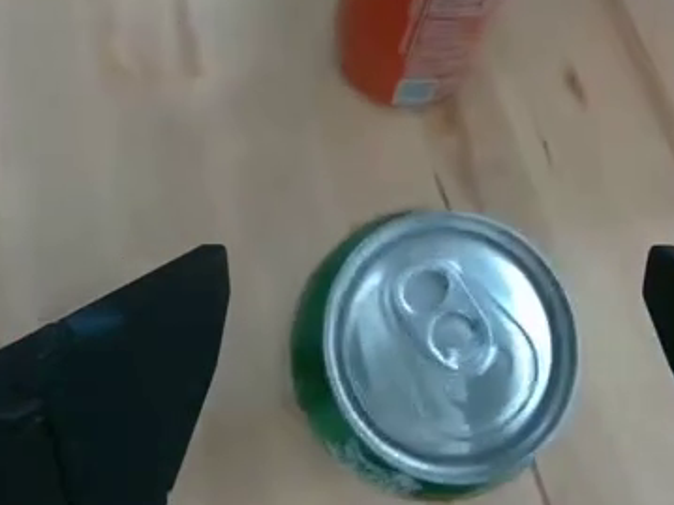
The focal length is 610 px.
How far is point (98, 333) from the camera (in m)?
0.071
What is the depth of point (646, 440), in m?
0.244
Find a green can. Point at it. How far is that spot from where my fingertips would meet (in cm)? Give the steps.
Where the fingertips would meet: at (454, 277), depth ~ 10.9 cm
Green can: at (436, 344), depth ~ 12.3 cm
Forward = object depth - fingertip depth = 12.3 - 10.9 = 1.4 cm
Right of the fingertips ~ -0.2 cm
Down from the fingertips ~ 1.6 cm
Straight-line distance = sqrt(forward**2 + right**2 + down**2) = sqrt(1.4**2 + (-0.2)**2 + 1.6**2) = 2.1 cm
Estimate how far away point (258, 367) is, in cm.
23.1
